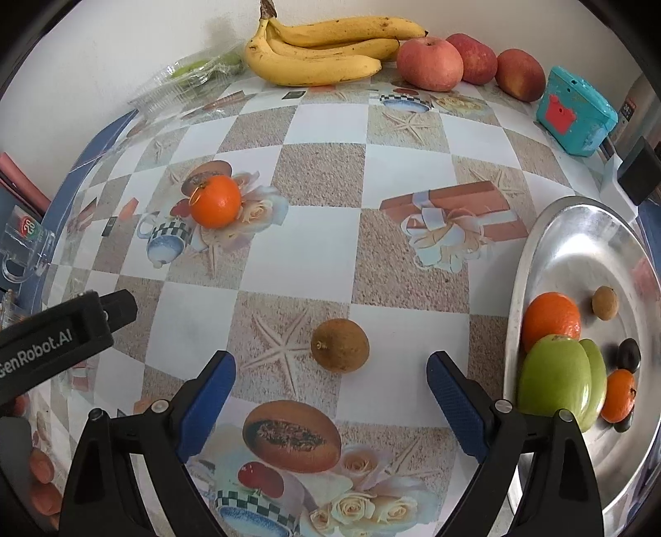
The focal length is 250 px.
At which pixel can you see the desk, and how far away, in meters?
[216, 201], 0.140 meters

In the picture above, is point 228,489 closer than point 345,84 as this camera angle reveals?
Yes

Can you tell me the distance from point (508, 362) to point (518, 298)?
3.0 centimetres

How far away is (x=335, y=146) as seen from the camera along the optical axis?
0.173 meters

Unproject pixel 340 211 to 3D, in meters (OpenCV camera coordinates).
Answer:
(0.007, -0.045, 0.154)

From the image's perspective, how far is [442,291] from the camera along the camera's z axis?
12.9 centimetres

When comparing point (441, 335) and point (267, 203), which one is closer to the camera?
point (441, 335)

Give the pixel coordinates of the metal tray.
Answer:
(578, 231)

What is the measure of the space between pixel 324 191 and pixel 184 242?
4.29 inches

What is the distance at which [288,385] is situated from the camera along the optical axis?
12.3cm

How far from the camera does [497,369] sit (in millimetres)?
110

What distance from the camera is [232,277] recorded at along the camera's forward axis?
0.148m

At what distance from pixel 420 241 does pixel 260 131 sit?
16.9cm

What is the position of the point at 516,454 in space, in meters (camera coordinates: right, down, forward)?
(0.051, 0.046, 0.043)

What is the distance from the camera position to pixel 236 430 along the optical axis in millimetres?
116

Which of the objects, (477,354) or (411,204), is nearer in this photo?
(477,354)

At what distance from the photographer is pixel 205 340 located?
137 millimetres

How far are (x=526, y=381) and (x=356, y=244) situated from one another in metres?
0.115

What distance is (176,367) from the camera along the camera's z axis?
0.132 metres
